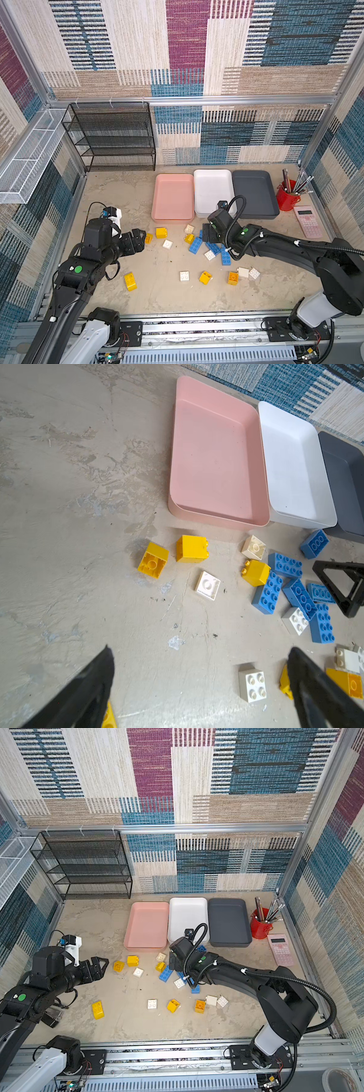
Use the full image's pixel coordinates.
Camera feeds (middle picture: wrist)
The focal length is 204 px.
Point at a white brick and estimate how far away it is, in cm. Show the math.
Position in the image: (251, 685)
Opposite edges: (239, 687), (265, 683)
Size in pixels = √((265 - 239)² + (687 - 683)²) = 26 px
Real size ≈ 3.7 cm
Depth = focal length · real size / size in pixels = 204 · 3.7 / 26 = 29.0 cm
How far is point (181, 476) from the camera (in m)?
0.365
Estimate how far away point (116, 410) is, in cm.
35.6
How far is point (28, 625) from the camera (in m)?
0.228
